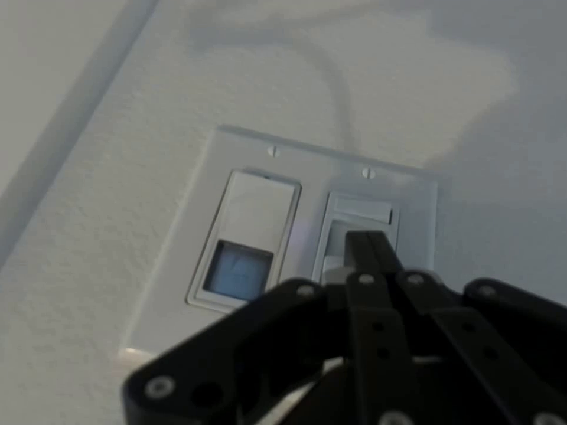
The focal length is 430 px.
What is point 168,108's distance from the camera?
0.731 ft

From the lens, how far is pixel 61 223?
0.185m

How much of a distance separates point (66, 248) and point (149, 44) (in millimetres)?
128

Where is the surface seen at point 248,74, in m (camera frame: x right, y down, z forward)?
(-0.019, -0.077, 0.241)

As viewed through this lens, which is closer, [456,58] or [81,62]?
[81,62]

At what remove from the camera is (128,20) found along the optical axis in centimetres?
24.9

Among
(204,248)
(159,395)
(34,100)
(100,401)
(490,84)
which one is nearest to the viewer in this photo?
(159,395)

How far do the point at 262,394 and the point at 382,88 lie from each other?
0.628 ft

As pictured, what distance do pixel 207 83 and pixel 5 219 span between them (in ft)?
0.383

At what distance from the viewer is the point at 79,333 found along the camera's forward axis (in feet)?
0.534

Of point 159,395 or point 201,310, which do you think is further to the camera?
point 201,310

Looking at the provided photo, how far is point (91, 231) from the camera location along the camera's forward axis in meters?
0.184

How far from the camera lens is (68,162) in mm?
200

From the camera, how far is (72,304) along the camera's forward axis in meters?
0.168

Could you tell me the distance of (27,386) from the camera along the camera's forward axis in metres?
0.152

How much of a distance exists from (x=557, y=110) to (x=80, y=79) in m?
0.265

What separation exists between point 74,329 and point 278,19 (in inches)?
8.12

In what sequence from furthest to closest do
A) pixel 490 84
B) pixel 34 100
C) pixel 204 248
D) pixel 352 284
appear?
1. pixel 490 84
2. pixel 34 100
3. pixel 204 248
4. pixel 352 284

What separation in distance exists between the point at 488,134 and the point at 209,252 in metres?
0.164

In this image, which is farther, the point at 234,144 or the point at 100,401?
the point at 234,144

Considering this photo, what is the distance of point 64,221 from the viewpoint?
0.185m

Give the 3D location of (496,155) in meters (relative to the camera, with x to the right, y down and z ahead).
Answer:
(0.113, -0.030, 0.229)

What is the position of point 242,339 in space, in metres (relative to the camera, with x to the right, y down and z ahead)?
(-0.009, 0.029, 0.099)
